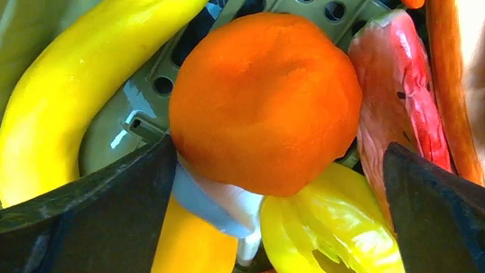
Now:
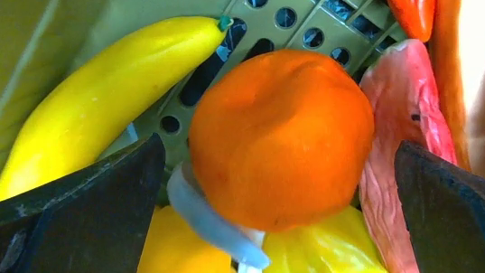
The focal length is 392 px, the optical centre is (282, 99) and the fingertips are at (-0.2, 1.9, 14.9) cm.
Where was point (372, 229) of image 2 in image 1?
[369, 177]
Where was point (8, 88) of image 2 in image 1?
out of view
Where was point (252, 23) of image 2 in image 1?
out of view
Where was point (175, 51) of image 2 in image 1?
[162, 10]
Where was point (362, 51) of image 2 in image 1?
[357, 3]
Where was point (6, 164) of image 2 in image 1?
out of view
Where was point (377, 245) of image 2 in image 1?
[374, 191]
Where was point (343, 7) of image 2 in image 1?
out of view
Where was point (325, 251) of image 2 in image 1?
[319, 210]
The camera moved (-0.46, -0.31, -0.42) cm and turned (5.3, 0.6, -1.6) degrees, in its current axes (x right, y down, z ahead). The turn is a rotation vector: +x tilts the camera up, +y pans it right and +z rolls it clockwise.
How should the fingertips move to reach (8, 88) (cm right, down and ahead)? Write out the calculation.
Match in image 1: out of view, so can't triangulate
Depth ≈ 16.3 cm
Right of the camera = (x − centre x) × depth / focal length = (8 − 282) × 16.3 / 392 = -11.4 cm
Down from the camera = (y − centre y) × depth / focal length = (88 − 99) × 16.3 / 392 = -0.5 cm
Offset = (right, down, depth) − fingertips = (-11.4, -0.5, 16.3) − (-0.2, 1.9, 14.9) = (-11.2, -2.4, 1.4) cm
Would closing now pinch that exact spot? no
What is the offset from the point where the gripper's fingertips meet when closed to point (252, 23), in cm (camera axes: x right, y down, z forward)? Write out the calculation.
Match in image 1: out of view, so can't triangulate
Depth ≈ 18.1 cm
Right of the camera = (x − centre x) × depth / focal length = (252 − 282) × 18.1 / 392 = -1.4 cm
Down from the camera = (y − centre y) × depth / focal length = (23 − 99) × 18.1 / 392 = -3.5 cm
Offset = (right, down, depth) − fingertips = (-1.4, -3.5, 18.1) − (-0.2, 1.9, 14.9) = (-1.2, -5.4, 3.2) cm
Would closing now pinch that exact spot? no
